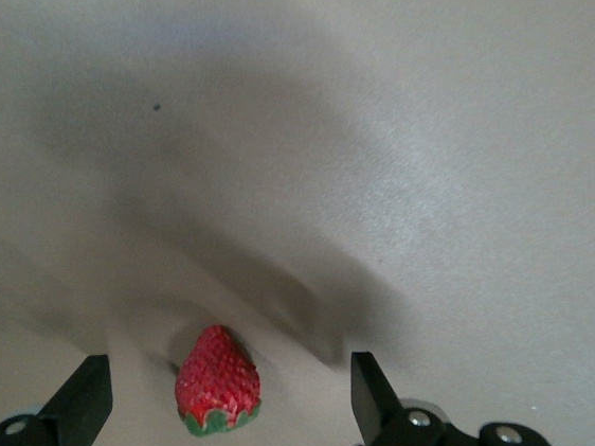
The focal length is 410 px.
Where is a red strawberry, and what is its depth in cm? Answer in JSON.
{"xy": [217, 391], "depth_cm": 14.0}
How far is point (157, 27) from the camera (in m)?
0.14
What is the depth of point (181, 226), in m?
0.15
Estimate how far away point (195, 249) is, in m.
0.15
